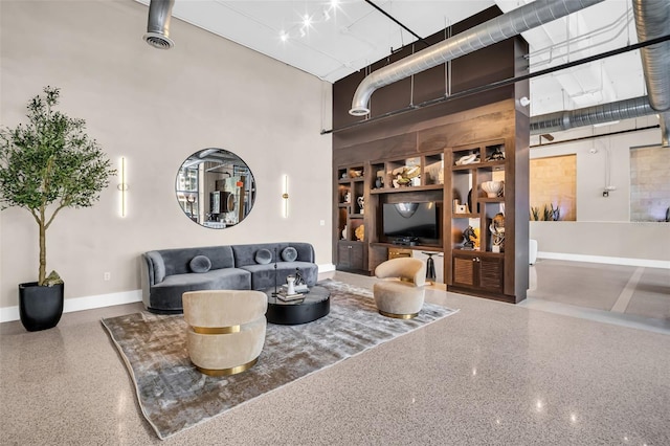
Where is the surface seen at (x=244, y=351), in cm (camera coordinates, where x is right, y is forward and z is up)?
(-77, 286, -110)

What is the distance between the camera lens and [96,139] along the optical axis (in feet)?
16.3

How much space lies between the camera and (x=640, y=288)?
643cm

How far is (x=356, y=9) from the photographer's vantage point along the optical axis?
17.8ft

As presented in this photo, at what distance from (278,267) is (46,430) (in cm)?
406

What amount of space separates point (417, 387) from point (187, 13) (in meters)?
6.47

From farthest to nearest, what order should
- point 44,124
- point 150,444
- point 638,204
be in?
1. point 638,204
2. point 44,124
3. point 150,444

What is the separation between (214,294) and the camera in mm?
2783

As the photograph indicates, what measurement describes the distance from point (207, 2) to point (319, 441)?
20.3ft

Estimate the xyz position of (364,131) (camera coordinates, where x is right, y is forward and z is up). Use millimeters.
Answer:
(690, 7734, 2118)

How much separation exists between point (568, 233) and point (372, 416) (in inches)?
433

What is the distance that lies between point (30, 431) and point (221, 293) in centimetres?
140

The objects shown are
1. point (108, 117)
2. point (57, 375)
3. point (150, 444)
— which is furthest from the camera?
point (108, 117)

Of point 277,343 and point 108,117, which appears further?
point 108,117

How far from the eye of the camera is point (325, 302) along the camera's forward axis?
429cm

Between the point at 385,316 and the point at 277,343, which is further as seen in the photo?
the point at 385,316

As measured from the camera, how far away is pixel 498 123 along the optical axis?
541cm

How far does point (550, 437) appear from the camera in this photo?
6.85ft

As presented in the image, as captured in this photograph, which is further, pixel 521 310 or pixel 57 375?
pixel 521 310

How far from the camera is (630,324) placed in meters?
4.34

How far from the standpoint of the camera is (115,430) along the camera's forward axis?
213 centimetres

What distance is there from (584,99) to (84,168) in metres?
9.88

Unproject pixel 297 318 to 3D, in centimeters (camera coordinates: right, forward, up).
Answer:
(-45, 407, -117)
